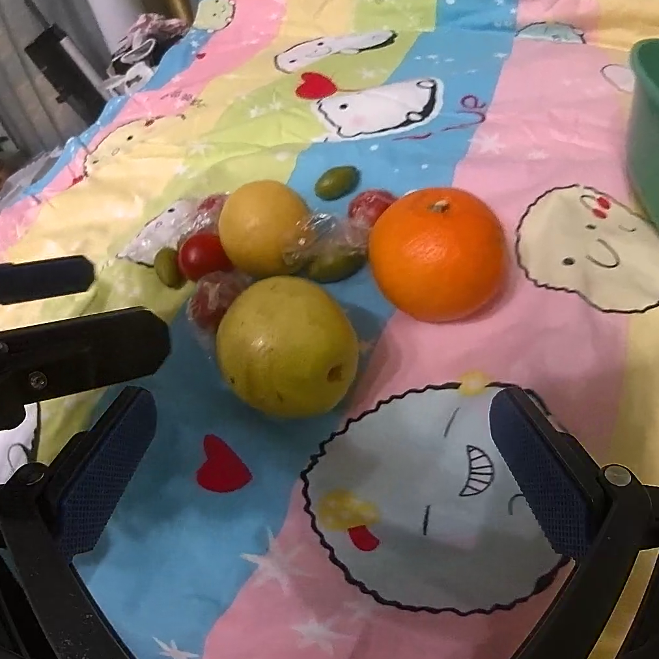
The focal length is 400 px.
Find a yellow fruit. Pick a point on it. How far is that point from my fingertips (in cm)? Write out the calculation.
Where the fingertips would meet: at (325, 383), depth ≈ 12.9 cm
Yellow fruit: at (287, 343), depth ≈ 14.0 cm
Ahead = object depth - fingertip depth = 14.0 - 12.9 = 1.1 cm
Right of the fingertips ≈ -1.3 cm
Down from the fingertips ≈ -1.2 cm
Distance = √(ahead² + right² + down²) = √(1.1² + (-1.3)² + (-1.2)²) = 2.1 cm
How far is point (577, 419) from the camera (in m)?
0.13
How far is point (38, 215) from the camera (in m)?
0.33
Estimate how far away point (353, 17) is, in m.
0.53
